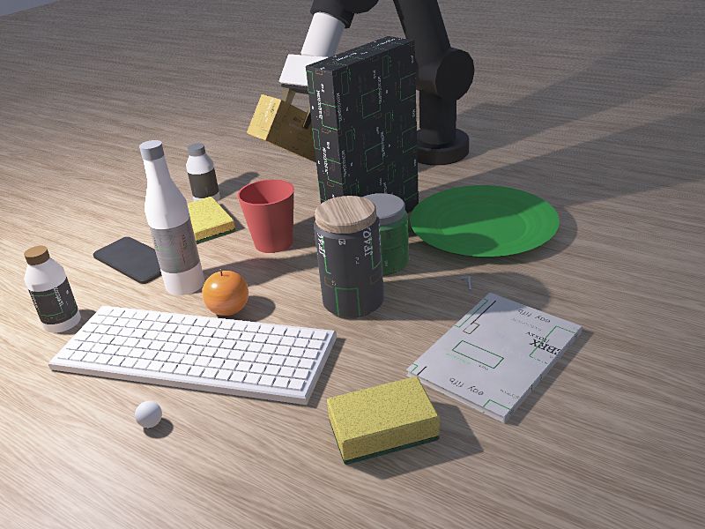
(1) Does the camera see the jar at [349, 256] from a shorter distance than the box at [283, 127]? Yes or no?
Solution: yes
(2) Pick the farther one: the point at [151, 512] or the cup at [270, 217].
Solution: the cup at [270, 217]
(3) Depth to the plate at [484, 220], please. (Unit: cm)
Solution: 114.4 centimetres
(4) The plate at [484, 220] is how far from the box at [283, 127], in cm?
Solution: 37.0 centimetres
(5) What's the spatial distance between the cup at [270, 217] and the jar at [349, 256], in cm?
Solution: 22.7 centimetres
(6) Camera distance of the point at [470, 387], in cm?
Solution: 80.2 centimetres
(7) farther from camera: the point at [426, 125] or the point at [214, 44]?
Solution: the point at [214, 44]
(8) Say how far the point at [121, 450] is from the point at [426, 125]. (Unit: cm)
Solution: 84.9 centimetres
